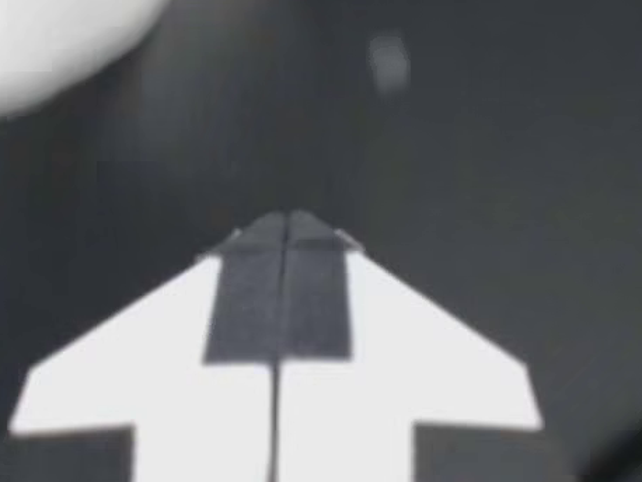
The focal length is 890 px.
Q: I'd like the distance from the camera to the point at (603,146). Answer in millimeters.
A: 504 millimeters
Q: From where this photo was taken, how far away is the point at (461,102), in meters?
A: 0.470 meters
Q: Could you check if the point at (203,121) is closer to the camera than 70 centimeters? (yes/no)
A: yes
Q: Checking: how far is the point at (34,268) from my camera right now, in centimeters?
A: 37.2 centimeters
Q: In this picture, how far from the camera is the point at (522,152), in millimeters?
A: 481 millimeters
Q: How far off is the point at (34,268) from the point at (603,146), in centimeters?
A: 31.4 centimeters
